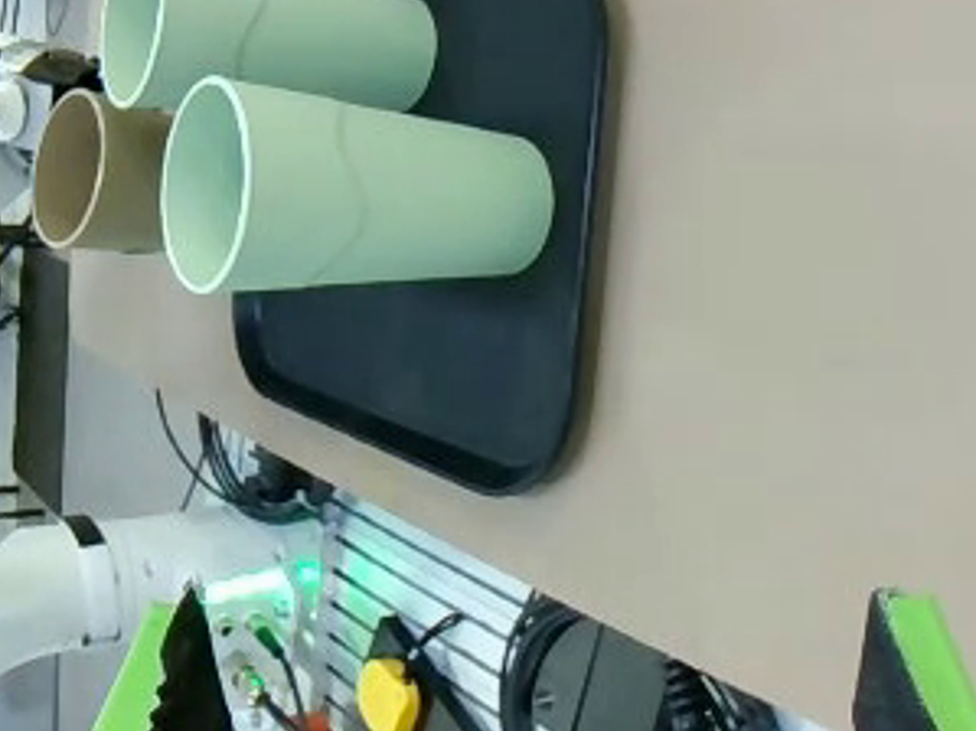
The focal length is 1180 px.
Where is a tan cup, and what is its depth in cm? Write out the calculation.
Position in the image: (102, 155)
Edge pixels: (95, 248), (104, 98)
Span in the image = sqrt((104 - 95)^2 + (248 - 98)^2) = 150 px
True span: about 8.2 cm
Distance = focal length * true span / span in the image = 1180 * 8.2 / 150 = 64.5 cm
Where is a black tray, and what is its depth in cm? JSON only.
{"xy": [452, 373], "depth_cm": 59.9}
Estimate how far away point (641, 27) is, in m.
0.495
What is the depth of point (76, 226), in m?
0.634
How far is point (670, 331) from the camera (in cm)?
48.0
